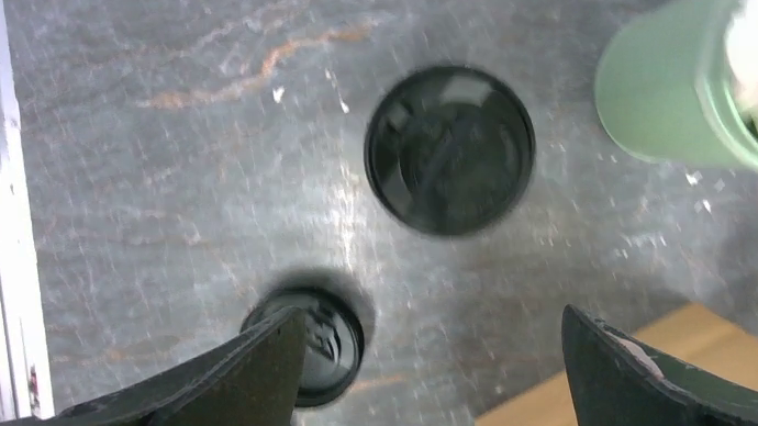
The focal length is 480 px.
### What width must the gripper clear to close on the black lid at (452, 131)?
8.6 cm

